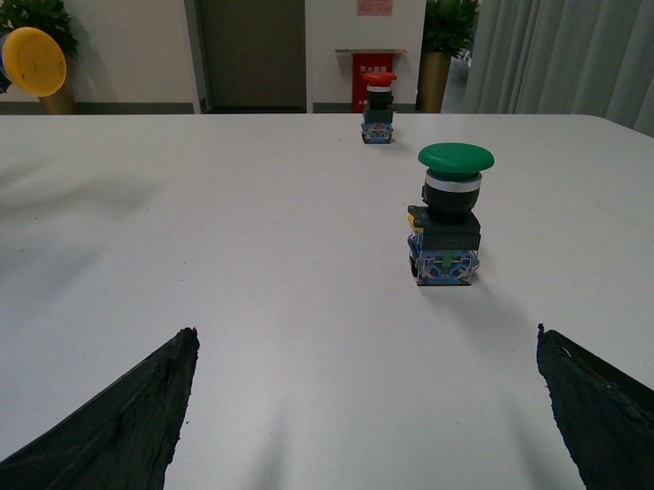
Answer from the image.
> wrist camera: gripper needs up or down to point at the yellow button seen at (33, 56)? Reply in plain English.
Seen from the hand camera, aiming at the yellow button seen at (33, 56) calls for a shift up.
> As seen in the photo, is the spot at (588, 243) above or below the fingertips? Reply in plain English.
The spot at (588, 243) appears above the fingertips in the photo.
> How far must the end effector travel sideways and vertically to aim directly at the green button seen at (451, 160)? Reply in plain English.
The in-plane displacement between the gripper axis and the green button seen at (451, 160) amounts to 5.4 centimeters to the right and 0.6 centimeters up.
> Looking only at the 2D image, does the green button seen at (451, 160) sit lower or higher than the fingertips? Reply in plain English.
The green button seen at (451, 160) is higher in the 2D image.
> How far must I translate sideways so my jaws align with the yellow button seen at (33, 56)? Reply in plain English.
The off-center distance of the yellow button seen at (33, 56) from the gripper centerline is 20.0 centimeters to the left.
